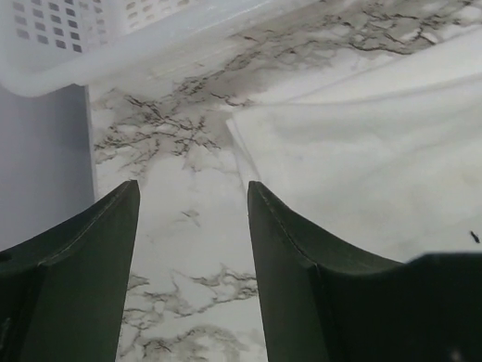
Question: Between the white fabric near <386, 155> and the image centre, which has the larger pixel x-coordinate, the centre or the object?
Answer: The object.

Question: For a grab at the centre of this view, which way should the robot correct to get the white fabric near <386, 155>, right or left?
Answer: Right.

